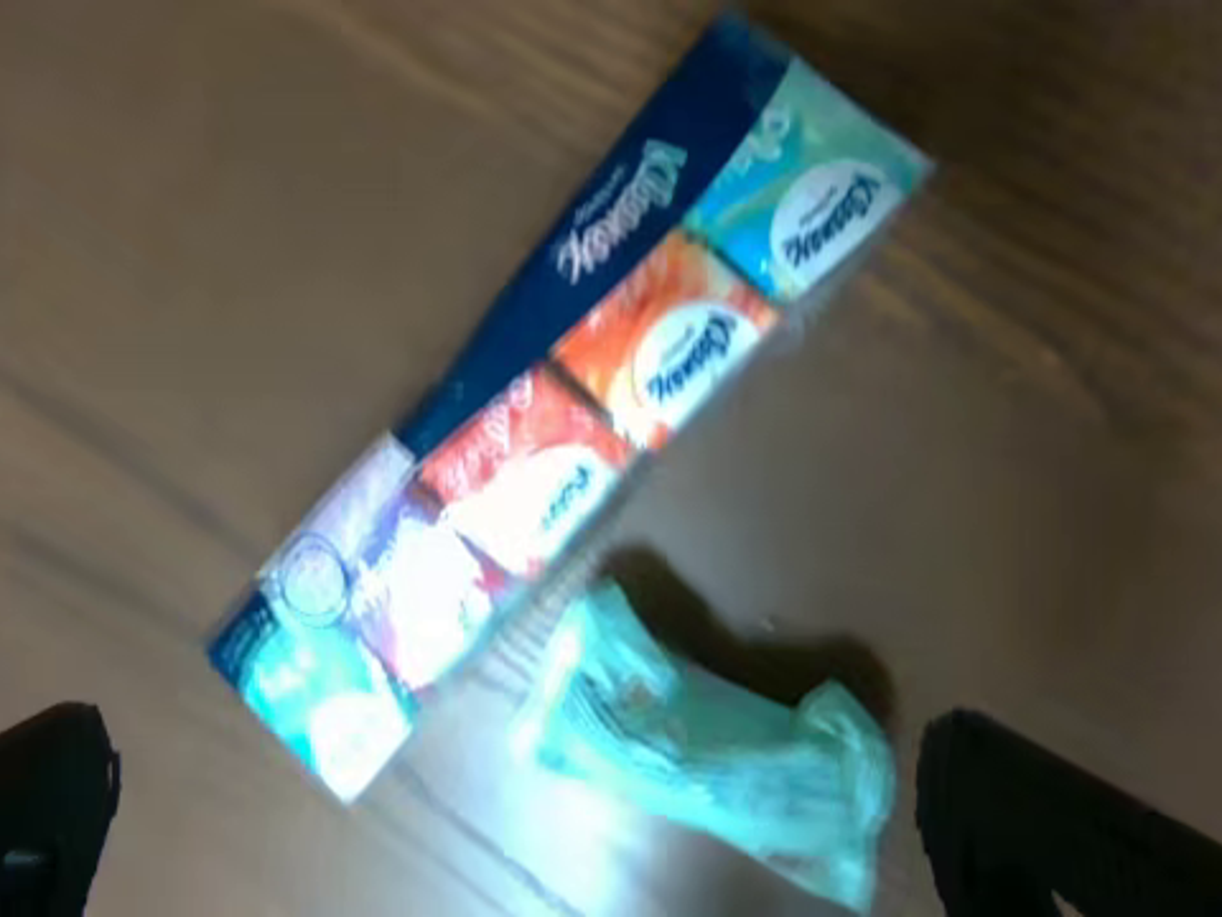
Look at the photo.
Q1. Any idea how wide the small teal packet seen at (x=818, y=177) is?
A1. Roughly 4.2cm.

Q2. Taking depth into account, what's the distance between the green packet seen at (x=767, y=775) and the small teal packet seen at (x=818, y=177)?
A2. Roughly 17.3cm.

